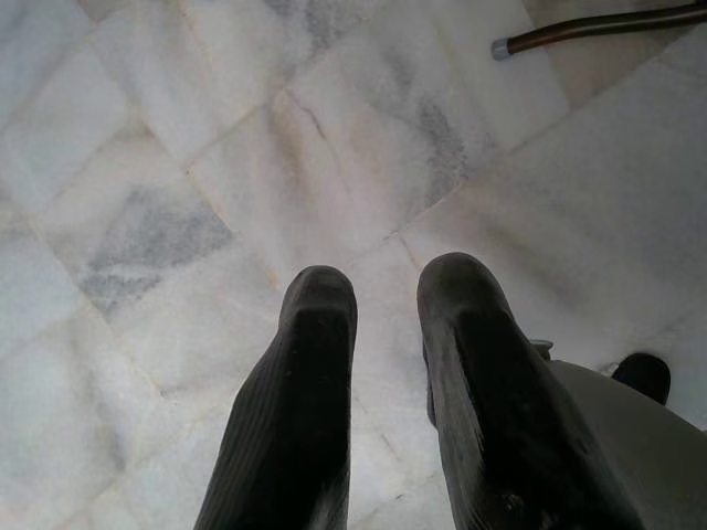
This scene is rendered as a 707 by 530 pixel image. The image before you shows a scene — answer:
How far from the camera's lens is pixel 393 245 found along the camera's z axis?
67.7 centimetres

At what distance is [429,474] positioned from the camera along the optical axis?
2.198 ft

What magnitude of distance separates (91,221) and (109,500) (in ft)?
1.49

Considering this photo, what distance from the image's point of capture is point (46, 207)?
2.422 feet

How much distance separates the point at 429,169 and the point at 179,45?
0.43m

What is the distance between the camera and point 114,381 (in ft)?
2.41

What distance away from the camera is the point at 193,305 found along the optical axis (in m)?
0.72

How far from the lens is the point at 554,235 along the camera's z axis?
0.65m

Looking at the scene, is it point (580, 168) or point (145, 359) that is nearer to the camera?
point (580, 168)

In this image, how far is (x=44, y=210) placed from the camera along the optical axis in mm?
739

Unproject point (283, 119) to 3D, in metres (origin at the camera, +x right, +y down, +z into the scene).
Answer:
(-0.110, -0.215, 0.688)

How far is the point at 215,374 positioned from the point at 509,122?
584mm

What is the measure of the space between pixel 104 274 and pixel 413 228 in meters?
0.50

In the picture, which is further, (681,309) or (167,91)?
(167,91)

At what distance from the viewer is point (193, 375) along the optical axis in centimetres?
71.7

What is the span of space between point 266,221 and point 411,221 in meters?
0.22

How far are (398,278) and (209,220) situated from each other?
1.001 ft

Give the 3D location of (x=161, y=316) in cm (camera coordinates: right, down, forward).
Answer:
(-30.9, 8.7, 72.3)

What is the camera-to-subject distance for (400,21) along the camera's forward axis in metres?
0.67

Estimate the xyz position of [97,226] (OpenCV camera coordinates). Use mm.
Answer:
(-416, -56, 732)
